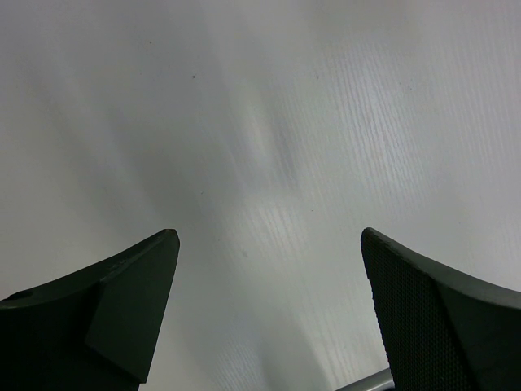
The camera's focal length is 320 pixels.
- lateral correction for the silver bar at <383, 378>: right: 11.2 centimetres
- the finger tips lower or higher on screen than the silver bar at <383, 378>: higher
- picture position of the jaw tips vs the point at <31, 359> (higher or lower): higher
